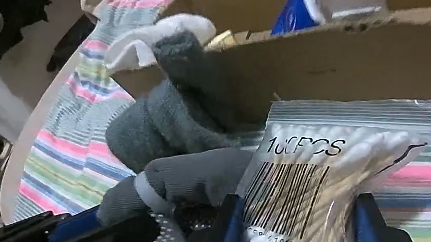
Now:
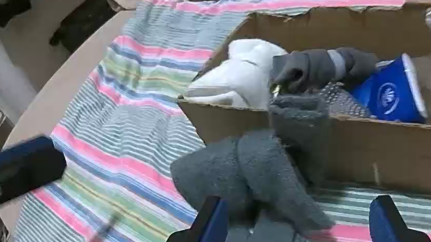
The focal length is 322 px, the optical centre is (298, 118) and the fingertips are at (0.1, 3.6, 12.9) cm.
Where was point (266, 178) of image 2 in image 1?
[168, 120]
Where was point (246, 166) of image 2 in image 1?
[153, 114]
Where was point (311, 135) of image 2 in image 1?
[189, 68]
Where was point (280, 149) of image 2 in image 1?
[172, 89]
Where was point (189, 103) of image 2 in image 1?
[115, 72]
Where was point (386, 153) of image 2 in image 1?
[277, 76]
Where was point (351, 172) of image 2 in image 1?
[261, 110]
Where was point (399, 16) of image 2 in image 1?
out of view
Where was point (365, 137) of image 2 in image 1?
[249, 63]
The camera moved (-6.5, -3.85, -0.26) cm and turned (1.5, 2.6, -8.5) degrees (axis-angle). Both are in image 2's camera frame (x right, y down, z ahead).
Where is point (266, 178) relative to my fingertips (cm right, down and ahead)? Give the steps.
In image 1: (168, 120)
Lens distortion: small
Without the rotation = (168, 120) rotated by (-1.5, -2.6, 8.5) degrees = (151, 108)
Disparity in x = 151 - 266 = -115 px
Pixels from centre = 151 - 298 = -147 px
Depth = (focal length * move right - pixels from centre * move ahead) / disparity = (322 * (-6.5) - (-147) * (-0.26)) / (-115) = (-2093 - 38.22) / (-115) = -2131.22 / (-115) = 18.5 cm
Right of the camera = (x - centre x) * depth / focal length = (266 - 298) * 18.5 / 322 = -1.8 cm
Down from the camera = (y - centre y) * depth / focal length = (178 - 118) * 18.5 / 322 = 3.4 cm
From the fingertips = (right, down, depth) - fingertips = (-1.8, 3.4, 18.5) - (0.1, 3.6, 12.9) = (-1.9, -0.2, 5.6) cm
Would the fingertips close on that exact spot? no
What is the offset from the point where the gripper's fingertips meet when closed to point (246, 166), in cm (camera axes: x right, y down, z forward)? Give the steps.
In image 1: (153, 114)
Lens distortion: too large to triangulate
Depth: about 17.8 cm
Right of the camera = (x - centre x) * depth / focal length = (246 - 298) * 17.8 / 322 = -2.9 cm
Down from the camera = (y - centre y) * depth / focal length = (166 - 118) * 17.8 / 322 = 2.7 cm
From the fingertips = (right, down, depth) - fingertips = (-2.9, 2.7, 17.8) - (0.1, 3.6, 12.9) = (-3.0, -0.9, 4.9) cm
Would the fingertips close on that exact spot? no
